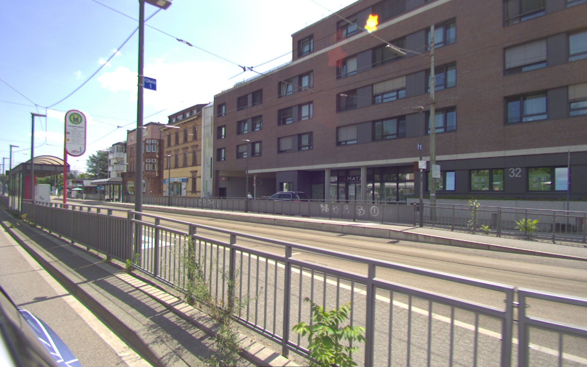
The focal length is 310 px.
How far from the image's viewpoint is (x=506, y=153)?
59.2ft

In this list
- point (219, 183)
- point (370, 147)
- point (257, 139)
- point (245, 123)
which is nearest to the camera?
point (370, 147)

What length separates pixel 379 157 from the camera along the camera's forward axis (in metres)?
23.9

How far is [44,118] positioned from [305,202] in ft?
44.6

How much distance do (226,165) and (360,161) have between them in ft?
65.2

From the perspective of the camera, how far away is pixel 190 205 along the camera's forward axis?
2576cm

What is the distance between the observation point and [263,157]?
1336 inches

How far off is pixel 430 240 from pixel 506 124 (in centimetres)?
1303

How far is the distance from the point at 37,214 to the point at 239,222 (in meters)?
8.45

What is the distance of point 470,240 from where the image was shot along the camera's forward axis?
8869mm

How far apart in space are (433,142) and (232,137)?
24.5m

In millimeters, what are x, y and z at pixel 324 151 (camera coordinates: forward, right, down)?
(27868, 3214, -2757)

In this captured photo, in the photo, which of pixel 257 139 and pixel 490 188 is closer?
pixel 490 188

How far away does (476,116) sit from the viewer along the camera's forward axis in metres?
19.2

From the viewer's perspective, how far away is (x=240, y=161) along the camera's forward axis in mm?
37106

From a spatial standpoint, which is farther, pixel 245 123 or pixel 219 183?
pixel 219 183

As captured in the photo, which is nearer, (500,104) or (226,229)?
(226,229)

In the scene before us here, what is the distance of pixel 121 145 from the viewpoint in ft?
226

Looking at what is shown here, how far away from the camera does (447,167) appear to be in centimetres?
2038

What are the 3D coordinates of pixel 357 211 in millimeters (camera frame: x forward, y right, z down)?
(14189, 3172, 1330)

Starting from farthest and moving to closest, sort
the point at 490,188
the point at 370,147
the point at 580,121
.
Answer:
1. the point at 370,147
2. the point at 490,188
3. the point at 580,121

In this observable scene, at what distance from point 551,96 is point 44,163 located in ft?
94.3

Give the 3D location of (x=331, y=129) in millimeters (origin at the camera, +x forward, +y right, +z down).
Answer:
(27388, 3802, -4617)
